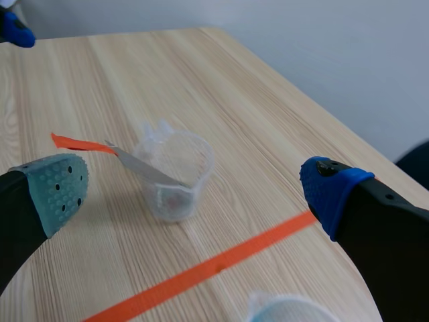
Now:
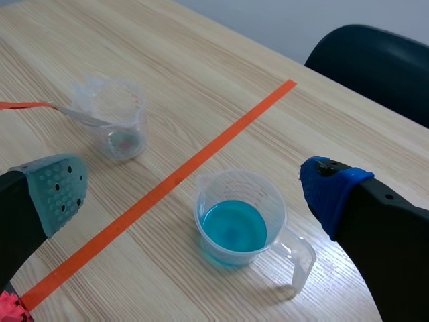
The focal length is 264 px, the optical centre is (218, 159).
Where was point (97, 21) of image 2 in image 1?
[186, 63]
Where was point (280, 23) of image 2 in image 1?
[364, 104]
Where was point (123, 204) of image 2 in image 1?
[149, 277]
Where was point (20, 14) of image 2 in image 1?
[122, 43]
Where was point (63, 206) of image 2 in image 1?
on the gripper
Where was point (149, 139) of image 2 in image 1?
[201, 203]
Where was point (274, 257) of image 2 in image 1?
out of view
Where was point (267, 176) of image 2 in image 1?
[331, 298]
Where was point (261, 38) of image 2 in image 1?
[339, 114]
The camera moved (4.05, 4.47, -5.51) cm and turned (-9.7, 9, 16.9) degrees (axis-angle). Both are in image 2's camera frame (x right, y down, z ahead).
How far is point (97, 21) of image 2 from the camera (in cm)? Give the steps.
Match in image 1: (186, 63)
Lens distortion: small
Corrected for the turn = (186, 63) rotated by (9.7, -9, -16.9) degrees = (101, 26)
Disparity in y = 26 - 21 = 5 px, too small to triangulate
Depth by eye ≈ 61.8 cm
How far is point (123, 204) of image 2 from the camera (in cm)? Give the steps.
Match in image 1: (149, 277)
Lens distortion: small
Corrected for the turn = (149, 277) rotated by (9.7, -9, -16.9) degrees = (140, 251)
Disparity in y = 251 - 204 = 47 px
Pixels from centre = 251 - 159 = 92 px
Depth = (focal length × move down - pixels from centre × move ahead) / disparity = (264 × 4.47 - 92 × (-5.51)) / 47 = (1180.08 - (-506.92)) / 47 = 1687 / 47 = 35.9 cm
